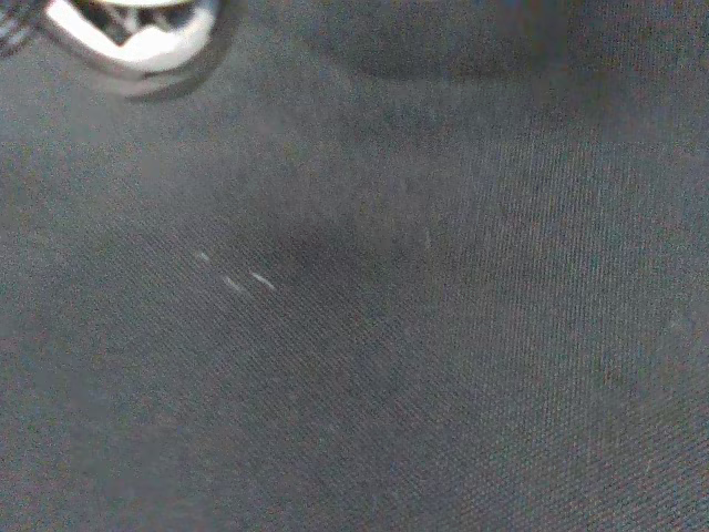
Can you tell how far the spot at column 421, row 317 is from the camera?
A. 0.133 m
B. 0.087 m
A.
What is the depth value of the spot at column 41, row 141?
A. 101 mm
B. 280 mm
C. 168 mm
C.
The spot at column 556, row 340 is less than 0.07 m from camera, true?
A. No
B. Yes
A.
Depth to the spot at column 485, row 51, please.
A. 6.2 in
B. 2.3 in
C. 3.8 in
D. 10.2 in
A.
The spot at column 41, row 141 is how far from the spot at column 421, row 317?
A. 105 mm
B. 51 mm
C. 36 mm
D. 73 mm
A.
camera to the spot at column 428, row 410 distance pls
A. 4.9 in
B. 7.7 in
A.
